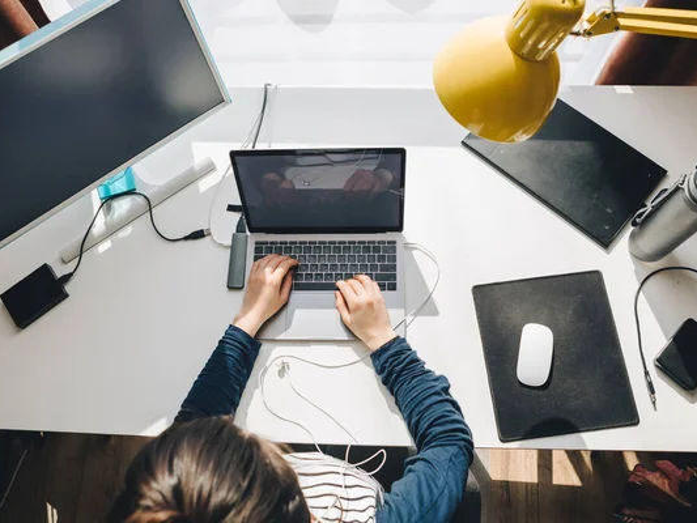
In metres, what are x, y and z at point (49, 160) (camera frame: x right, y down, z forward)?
(-0.50, -0.17, 1.00)

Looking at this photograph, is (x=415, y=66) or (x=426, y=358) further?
(x=415, y=66)

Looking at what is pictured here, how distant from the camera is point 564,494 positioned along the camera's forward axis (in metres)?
1.54

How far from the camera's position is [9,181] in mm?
975

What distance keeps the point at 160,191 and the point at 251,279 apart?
0.95 feet

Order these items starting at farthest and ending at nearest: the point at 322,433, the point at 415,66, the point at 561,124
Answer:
the point at 415,66
the point at 561,124
the point at 322,433

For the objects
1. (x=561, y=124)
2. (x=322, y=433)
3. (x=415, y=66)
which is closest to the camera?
(x=322, y=433)

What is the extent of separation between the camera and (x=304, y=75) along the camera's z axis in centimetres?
150

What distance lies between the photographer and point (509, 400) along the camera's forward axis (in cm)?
101

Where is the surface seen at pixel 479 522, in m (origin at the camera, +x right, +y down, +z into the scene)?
(0.23, 0.45, 1.03)

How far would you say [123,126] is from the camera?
1.05 m

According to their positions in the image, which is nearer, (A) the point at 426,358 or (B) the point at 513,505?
(A) the point at 426,358

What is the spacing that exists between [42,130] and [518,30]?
2.39 feet

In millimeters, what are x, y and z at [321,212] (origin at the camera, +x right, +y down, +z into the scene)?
(-50, -89, 1080)

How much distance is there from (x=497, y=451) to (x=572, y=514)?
0.78 feet

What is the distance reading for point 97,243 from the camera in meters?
1.18

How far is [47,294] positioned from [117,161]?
0.29 m

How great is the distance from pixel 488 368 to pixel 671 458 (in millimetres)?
749

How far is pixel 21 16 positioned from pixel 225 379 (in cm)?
89

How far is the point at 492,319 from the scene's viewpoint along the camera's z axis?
107 centimetres

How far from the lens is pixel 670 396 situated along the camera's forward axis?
100 centimetres

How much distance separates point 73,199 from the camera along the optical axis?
1091 mm

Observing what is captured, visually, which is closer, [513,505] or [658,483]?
[658,483]
